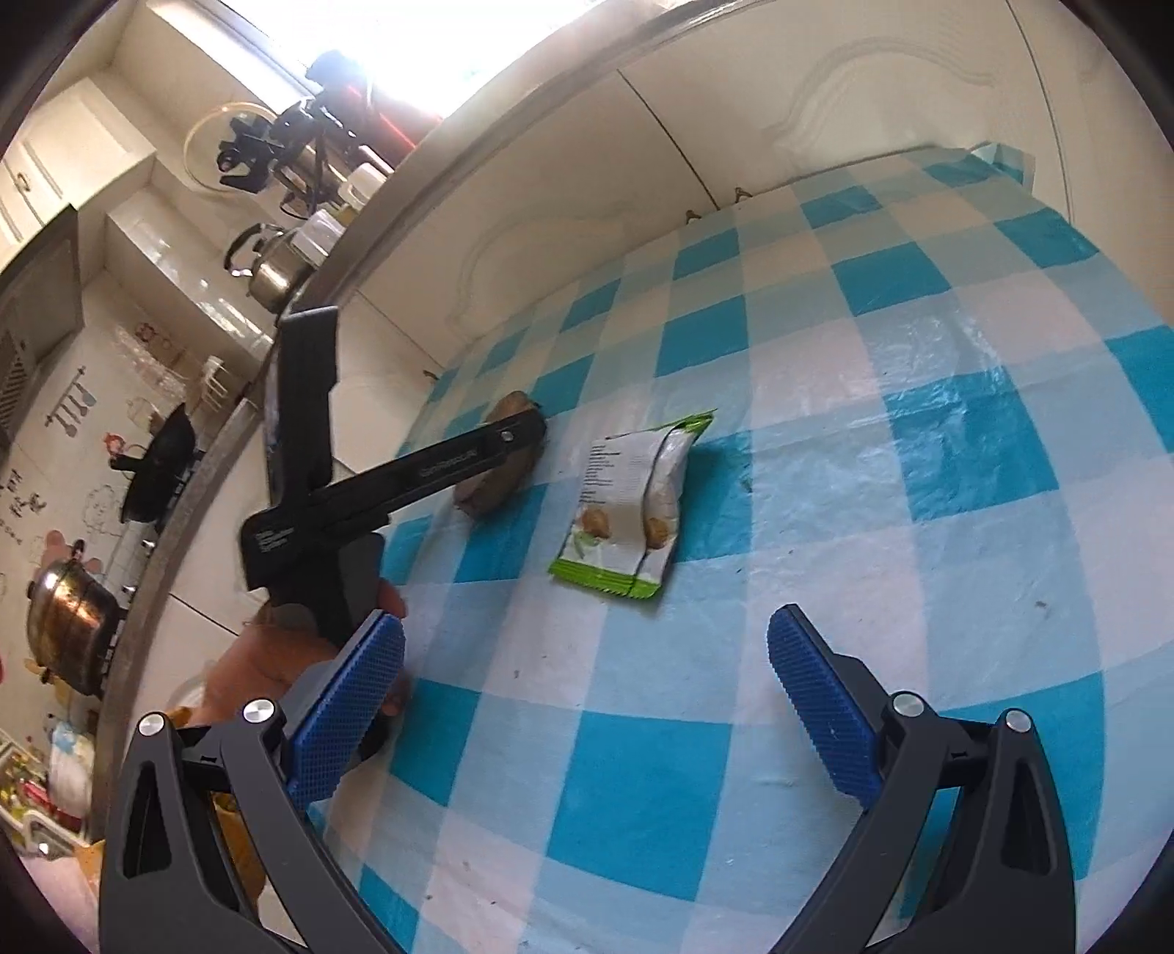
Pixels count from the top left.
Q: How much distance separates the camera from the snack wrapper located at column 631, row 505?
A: Roughly 17.3 cm from the viewpoint.
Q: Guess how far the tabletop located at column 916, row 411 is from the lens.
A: Looks like 13.2 cm.
